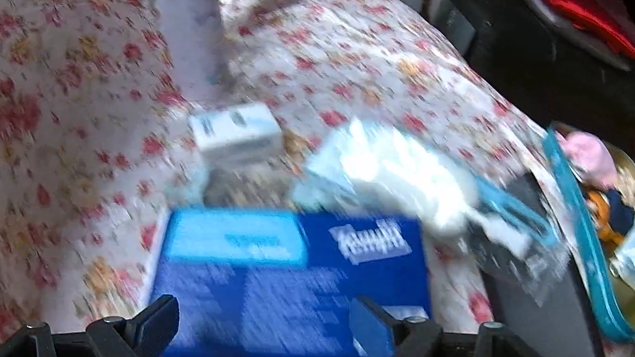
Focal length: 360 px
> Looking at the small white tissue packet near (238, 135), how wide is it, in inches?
2.8
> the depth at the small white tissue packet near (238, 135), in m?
0.286
